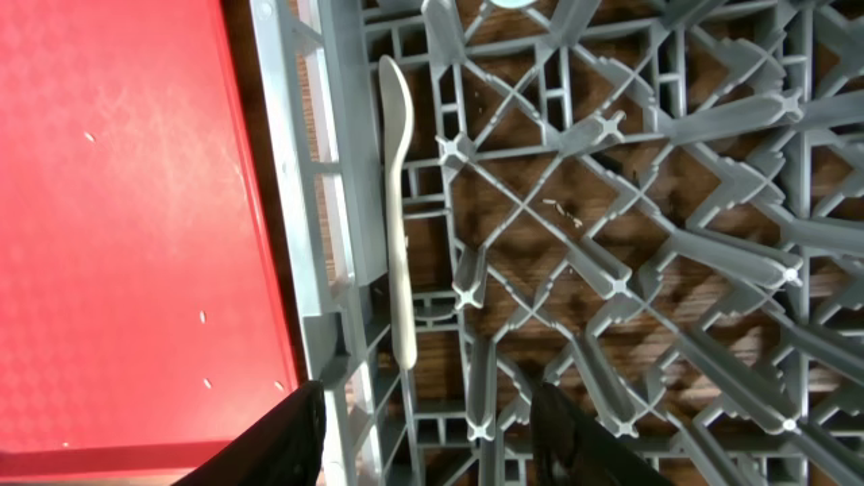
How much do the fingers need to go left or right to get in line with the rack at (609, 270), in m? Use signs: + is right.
+0.064
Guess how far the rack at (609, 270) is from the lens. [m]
0.155
